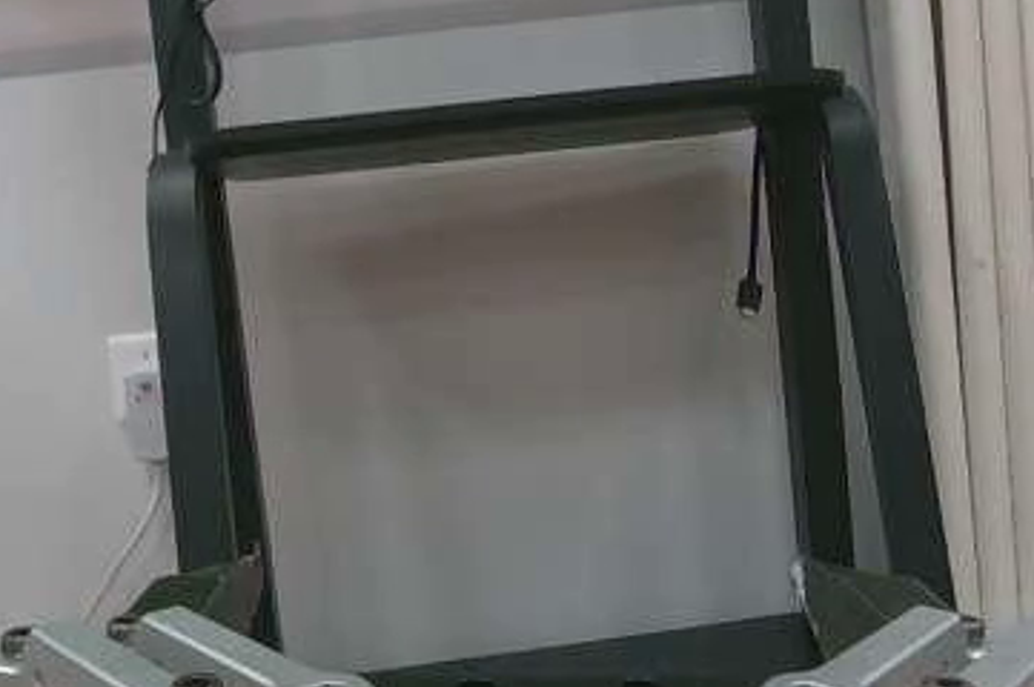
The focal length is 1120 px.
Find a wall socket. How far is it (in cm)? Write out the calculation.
Location: (136, 399)
Endpoints: (131, 333), (141, 458)
Span in pixels = sqrt((141 - 131)**2 + (458 - 333)**2) = 125 px
Real span ~ 12.0 cm
Distance from the camera = focal length * real span / span in pixels = 1120 * 12.0 / 125 = 107.5 cm
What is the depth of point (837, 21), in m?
1.078
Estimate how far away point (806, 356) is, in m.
0.989
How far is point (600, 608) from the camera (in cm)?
111.6
